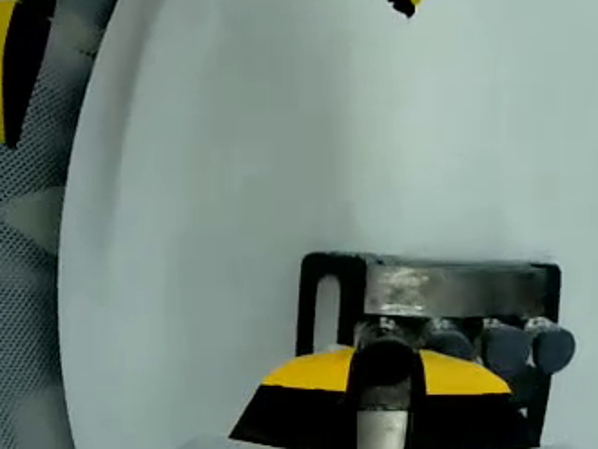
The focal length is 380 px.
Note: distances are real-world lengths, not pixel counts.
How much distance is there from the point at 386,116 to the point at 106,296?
0.193 m

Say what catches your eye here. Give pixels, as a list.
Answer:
- rubber stopper [385, 346]

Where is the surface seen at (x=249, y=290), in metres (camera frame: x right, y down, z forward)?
(-0.026, 0.035, 0.199)

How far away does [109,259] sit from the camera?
0.210 meters

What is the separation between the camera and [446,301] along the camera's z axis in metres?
0.143

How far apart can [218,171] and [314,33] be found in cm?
9.6

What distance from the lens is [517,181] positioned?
0.184 metres

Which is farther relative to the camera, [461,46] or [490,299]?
[461,46]

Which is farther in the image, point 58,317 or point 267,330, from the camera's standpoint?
point 58,317

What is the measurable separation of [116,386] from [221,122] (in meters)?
0.173

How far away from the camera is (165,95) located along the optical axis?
212 mm

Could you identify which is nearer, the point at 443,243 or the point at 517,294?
the point at 517,294

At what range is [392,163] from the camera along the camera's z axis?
0.634 feet

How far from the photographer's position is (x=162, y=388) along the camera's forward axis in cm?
20.2

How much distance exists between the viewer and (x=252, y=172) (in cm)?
20.2

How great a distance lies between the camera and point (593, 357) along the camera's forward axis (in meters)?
0.172

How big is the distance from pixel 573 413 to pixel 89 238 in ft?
1.017

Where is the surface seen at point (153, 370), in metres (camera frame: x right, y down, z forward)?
(-0.087, 0.086, 0.203)
